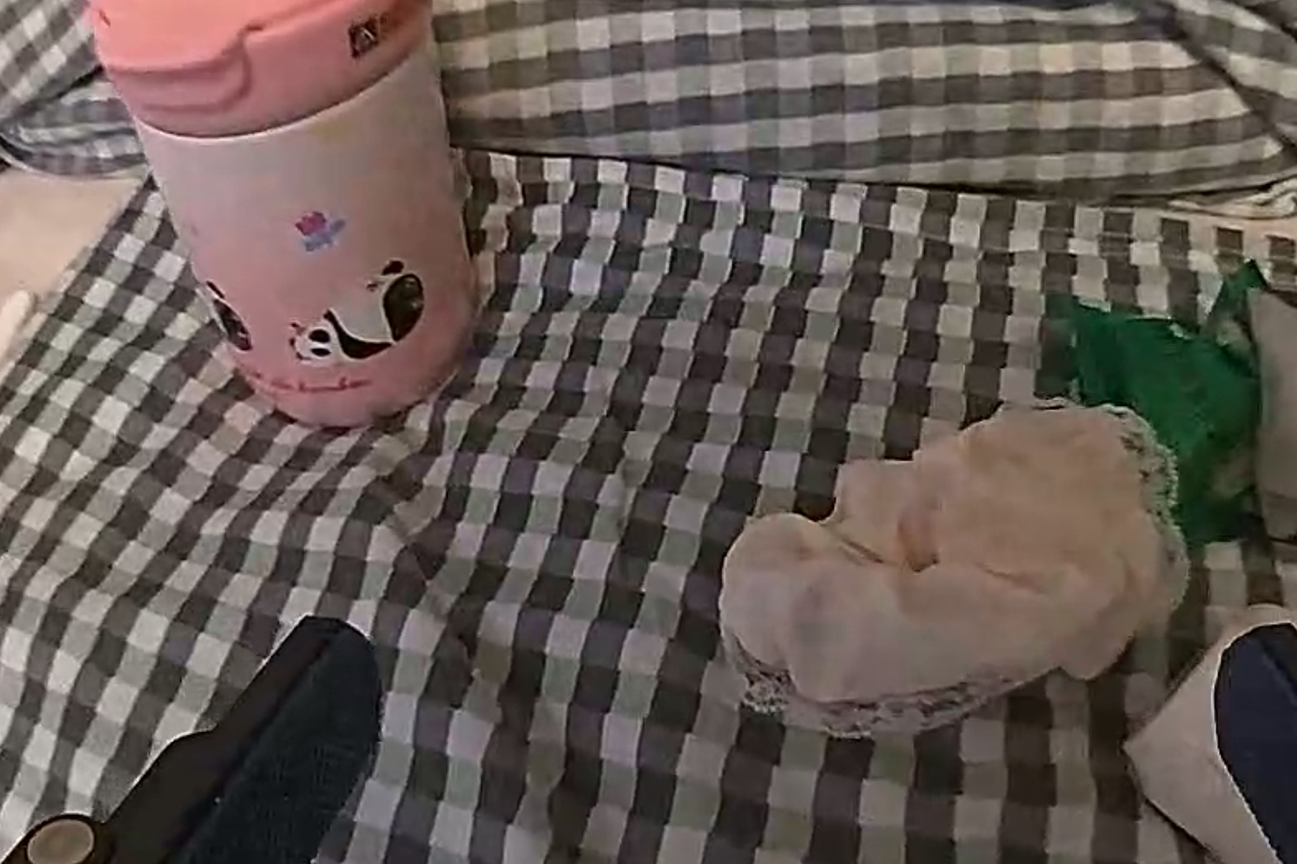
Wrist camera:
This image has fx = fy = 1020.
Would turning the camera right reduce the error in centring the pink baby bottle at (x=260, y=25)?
no
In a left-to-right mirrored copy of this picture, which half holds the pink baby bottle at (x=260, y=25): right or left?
right
